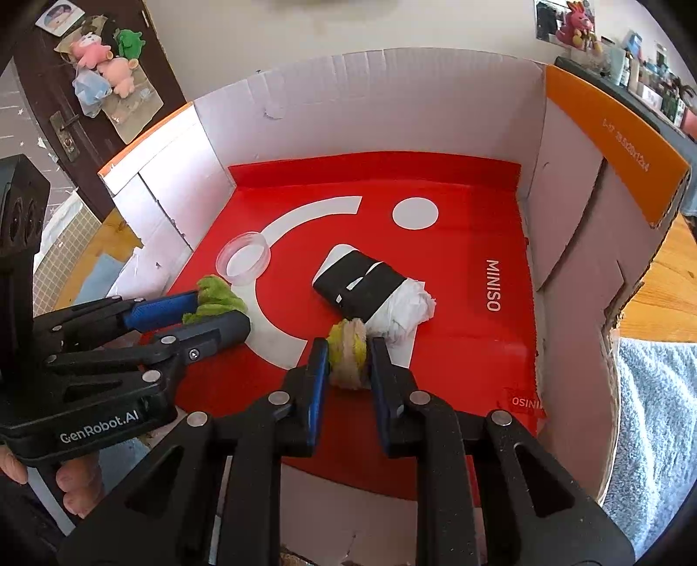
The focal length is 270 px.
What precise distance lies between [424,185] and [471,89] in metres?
0.08

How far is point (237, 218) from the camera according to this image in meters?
0.22

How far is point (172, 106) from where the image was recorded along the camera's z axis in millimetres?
1027

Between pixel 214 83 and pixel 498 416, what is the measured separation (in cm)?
160.3

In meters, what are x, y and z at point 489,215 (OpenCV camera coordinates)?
(0.098, -0.044, 0.164)

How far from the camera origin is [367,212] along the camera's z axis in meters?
0.19

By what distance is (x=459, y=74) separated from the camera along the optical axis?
11.9cm

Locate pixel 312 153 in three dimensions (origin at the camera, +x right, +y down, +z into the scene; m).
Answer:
(-0.028, -0.102, 0.202)

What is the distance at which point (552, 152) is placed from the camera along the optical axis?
0.11 m

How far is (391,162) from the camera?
18.9 cm

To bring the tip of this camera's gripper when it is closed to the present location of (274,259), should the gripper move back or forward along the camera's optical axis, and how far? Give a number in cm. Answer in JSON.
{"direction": "forward", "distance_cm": 5.4}

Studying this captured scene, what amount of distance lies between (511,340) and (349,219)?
0.437ft

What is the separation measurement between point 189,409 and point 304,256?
0.12 m

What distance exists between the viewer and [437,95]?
136mm

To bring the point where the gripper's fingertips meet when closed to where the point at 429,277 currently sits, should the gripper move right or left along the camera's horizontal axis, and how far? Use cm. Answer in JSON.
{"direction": "right", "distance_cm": 4.6}

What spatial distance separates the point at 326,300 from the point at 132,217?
161 millimetres

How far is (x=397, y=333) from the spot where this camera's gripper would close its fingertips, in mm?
27

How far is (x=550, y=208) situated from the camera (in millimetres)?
120

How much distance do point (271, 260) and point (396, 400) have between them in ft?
0.44

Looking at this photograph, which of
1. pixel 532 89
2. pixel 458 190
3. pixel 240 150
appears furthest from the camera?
pixel 240 150

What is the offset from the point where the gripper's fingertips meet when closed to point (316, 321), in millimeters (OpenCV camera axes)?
(-18, -13, 18)

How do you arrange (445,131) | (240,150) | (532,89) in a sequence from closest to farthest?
(532,89) → (445,131) → (240,150)

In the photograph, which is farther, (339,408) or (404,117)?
(404,117)

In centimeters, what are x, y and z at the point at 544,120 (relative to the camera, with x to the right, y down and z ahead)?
(12.5, -10.0, 11.3)

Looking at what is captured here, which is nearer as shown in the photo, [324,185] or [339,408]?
[339,408]

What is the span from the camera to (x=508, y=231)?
0.15 meters

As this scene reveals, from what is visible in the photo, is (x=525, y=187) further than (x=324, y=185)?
No
